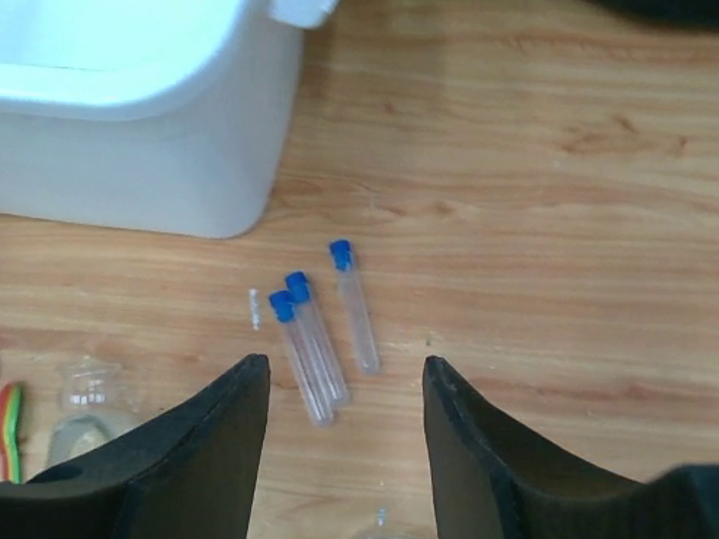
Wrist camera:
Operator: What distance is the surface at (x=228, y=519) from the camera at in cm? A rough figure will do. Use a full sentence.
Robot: From the look of it, the surface at (x=228, y=519) is 10 cm from the camera.
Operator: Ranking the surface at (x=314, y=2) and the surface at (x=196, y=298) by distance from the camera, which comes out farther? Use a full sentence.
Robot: Given the surface at (x=314, y=2) and the surface at (x=196, y=298), the farther one from the lens is the surface at (x=196, y=298).
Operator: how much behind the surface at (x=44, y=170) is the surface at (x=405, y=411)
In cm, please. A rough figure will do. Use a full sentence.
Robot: Depth-wise, the surface at (x=405, y=411) exceeds the surface at (x=44, y=170) by 4 cm.
